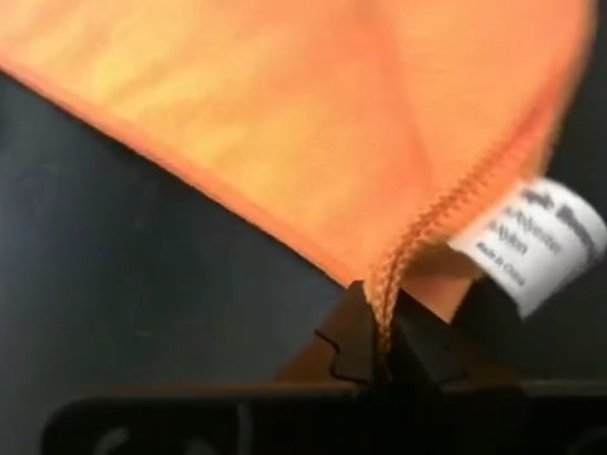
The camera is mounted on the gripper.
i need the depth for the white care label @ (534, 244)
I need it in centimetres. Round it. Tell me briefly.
Close to 10cm.
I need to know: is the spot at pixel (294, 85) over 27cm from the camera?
no
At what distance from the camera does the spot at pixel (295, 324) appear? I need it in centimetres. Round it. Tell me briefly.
13cm from the camera.
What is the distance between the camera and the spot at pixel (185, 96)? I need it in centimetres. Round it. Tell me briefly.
Around 18cm.
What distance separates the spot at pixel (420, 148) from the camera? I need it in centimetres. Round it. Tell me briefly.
That's 14cm.
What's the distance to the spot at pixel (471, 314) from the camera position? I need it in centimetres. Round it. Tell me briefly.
I'd say 12cm.
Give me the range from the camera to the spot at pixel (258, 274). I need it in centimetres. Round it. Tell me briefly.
14cm, roughly.
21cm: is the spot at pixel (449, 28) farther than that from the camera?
no
